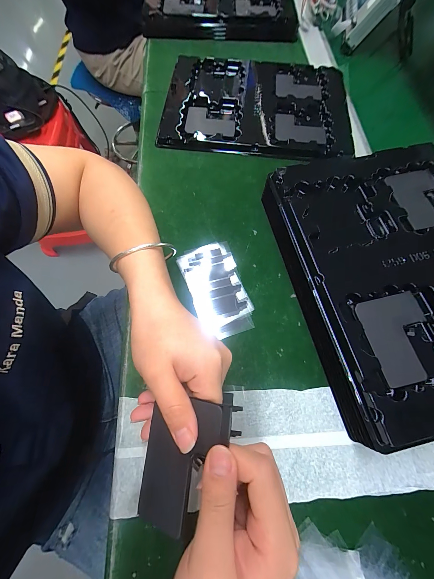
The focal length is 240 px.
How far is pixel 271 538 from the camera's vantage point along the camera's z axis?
0.117 metres

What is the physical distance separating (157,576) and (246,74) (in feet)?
2.153

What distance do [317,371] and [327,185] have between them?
21.2 cm

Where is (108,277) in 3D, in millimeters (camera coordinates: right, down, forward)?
(-544, -61, 1182)

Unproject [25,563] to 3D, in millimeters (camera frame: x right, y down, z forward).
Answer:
(-615, 883, 760)

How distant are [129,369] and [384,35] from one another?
776 millimetres

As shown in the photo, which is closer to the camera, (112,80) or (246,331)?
(246,331)

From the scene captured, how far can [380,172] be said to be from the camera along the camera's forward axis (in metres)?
0.280

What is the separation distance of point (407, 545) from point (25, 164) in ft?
1.500

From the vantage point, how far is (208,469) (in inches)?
5.30

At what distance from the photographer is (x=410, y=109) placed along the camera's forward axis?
1.795ft

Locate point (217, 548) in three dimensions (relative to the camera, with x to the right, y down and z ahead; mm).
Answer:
(0, 126, 115)

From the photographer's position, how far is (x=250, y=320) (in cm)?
26.4

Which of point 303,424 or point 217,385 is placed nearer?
point 217,385

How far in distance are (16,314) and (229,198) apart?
26.8cm

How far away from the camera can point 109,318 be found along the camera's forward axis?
477 millimetres

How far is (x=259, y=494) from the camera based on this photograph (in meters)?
0.127

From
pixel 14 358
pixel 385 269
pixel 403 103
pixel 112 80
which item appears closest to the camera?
pixel 14 358

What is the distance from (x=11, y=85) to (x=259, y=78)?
2.659ft

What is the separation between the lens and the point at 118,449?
0.708 feet

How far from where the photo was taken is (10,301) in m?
0.205

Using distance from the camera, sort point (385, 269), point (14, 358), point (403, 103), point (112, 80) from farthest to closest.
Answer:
point (112, 80) → point (403, 103) → point (385, 269) → point (14, 358)

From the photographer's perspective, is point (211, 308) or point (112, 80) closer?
point (211, 308)
